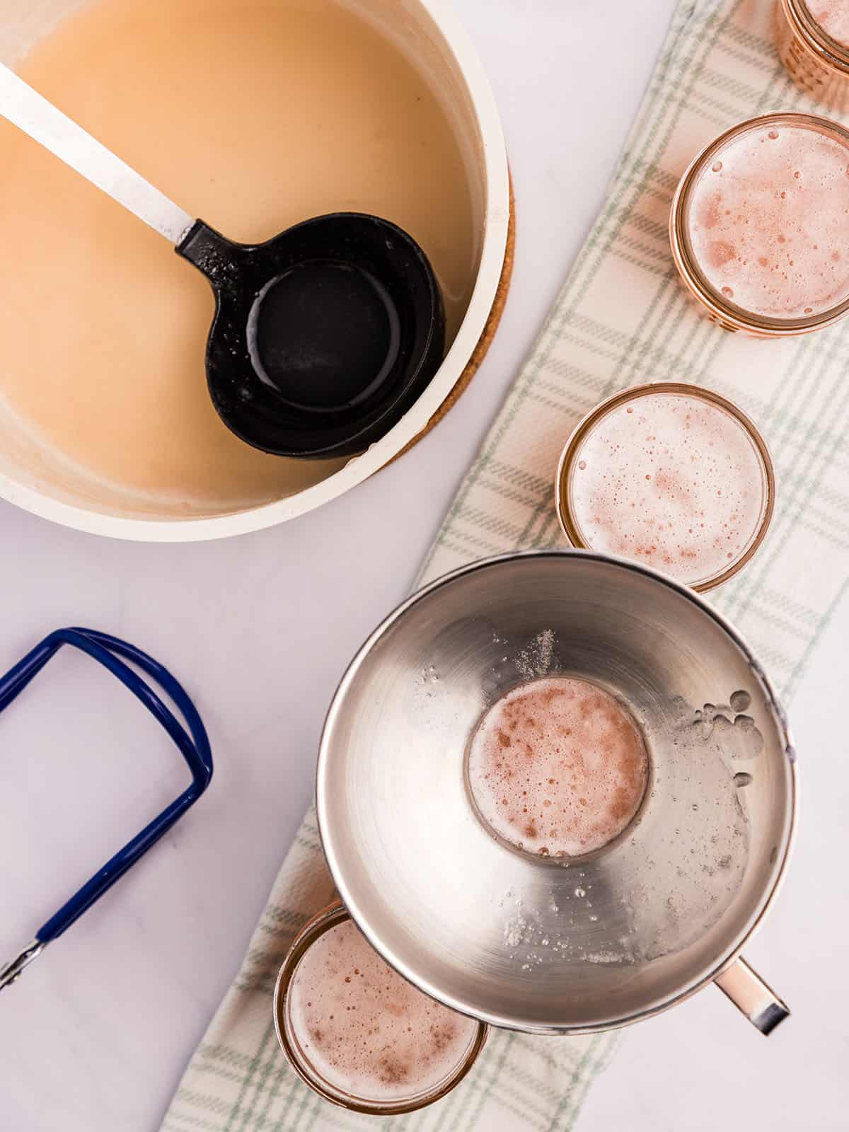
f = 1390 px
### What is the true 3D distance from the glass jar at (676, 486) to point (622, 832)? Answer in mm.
114

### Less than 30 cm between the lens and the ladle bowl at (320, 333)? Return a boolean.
False

